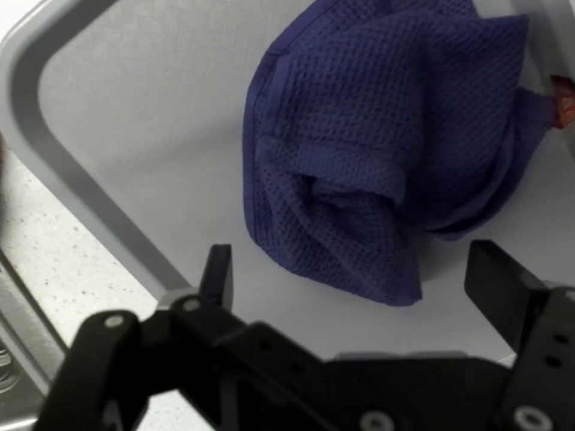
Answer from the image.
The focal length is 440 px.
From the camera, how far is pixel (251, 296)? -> approximately 32.8 cm
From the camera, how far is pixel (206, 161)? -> approximately 28.2 cm
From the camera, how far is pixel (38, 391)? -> approximately 36.2 cm
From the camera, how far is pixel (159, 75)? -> approximately 25.7 cm
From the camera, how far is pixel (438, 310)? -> approximately 34.2 cm
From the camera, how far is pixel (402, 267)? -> approximately 25.7 cm
